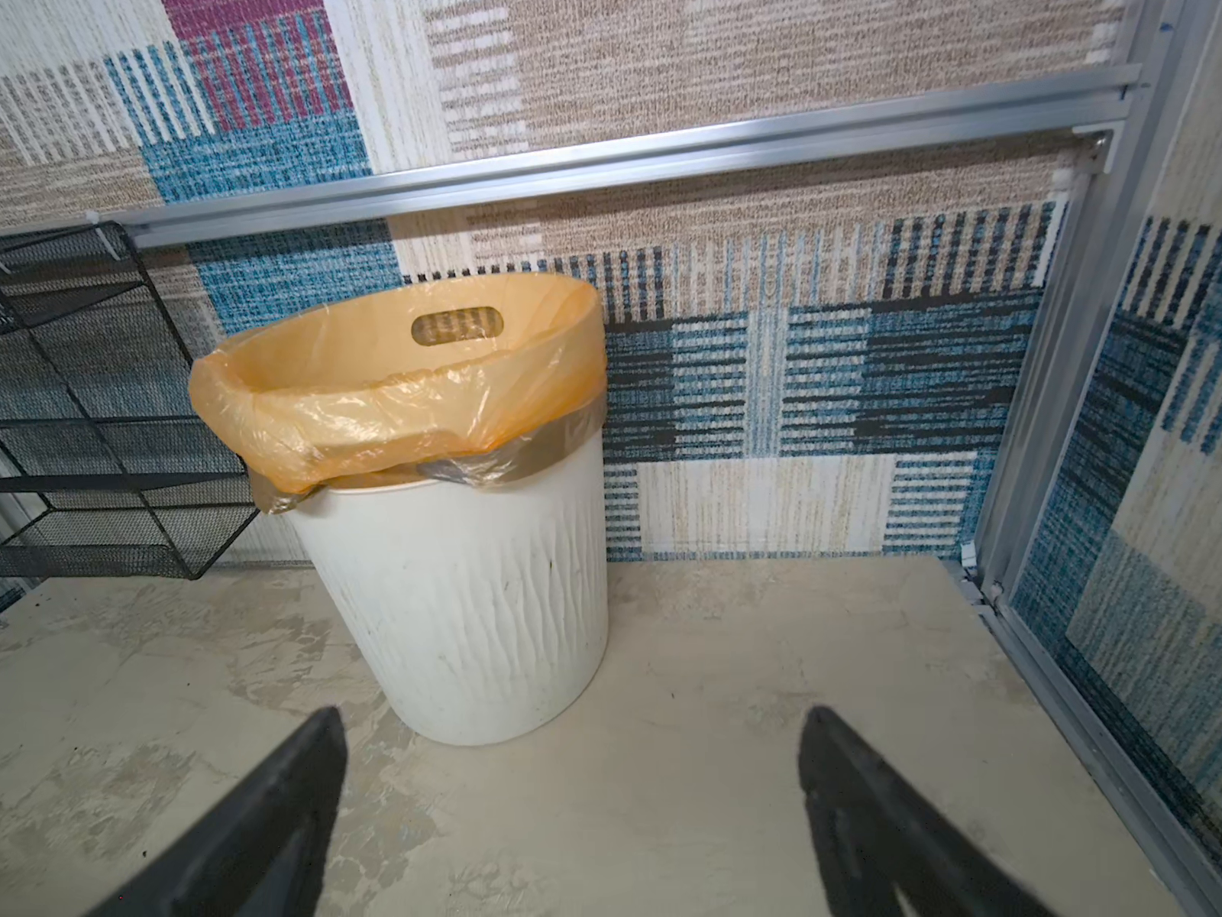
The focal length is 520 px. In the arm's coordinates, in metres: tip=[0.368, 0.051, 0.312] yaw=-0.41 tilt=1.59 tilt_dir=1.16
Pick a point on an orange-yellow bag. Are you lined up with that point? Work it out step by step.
Orange-yellow bag: pixel (366, 393)
Spot straight below the gripper: below the image
Error right in the image ≈ -0.097 m
Error up in the image ≈ 0.176 m
Image right, in the arm's axes = (cos(yaw), sin(yaw)) = (cos(-0.41), sin(-0.41)) = (0.917, -0.399)
Image up, in the arm's axes = (-sin(yaw), cos(yaw)) = (0.399, 0.917)
Move = error right × image right + error up × image up = -0.097 × (0.917, -0.399) + 0.176 × (0.399, 0.917) = (-0.019, 0.200) m
Goal = tip + move = (0.368, 0.051) + (-0.019, 0.200) = (0.349, 0.251) m
Distance to move = √((-0.019)² + 0.200²) = 0.201 m
Lined up (within 0.02 m)? 0.201 ≥ 0.02, so no
